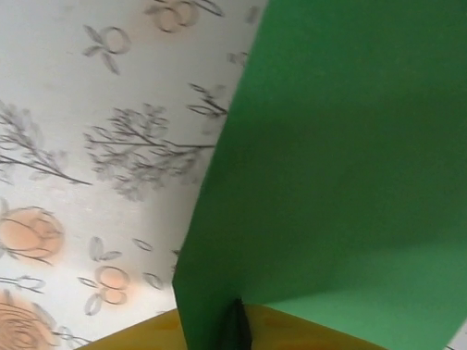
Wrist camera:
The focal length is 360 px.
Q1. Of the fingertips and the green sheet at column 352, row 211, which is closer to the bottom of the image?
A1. the fingertips

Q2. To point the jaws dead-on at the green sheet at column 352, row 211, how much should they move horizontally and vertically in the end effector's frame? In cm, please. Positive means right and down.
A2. 3.4, -2.5

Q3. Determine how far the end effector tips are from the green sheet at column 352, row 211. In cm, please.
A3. 4.4

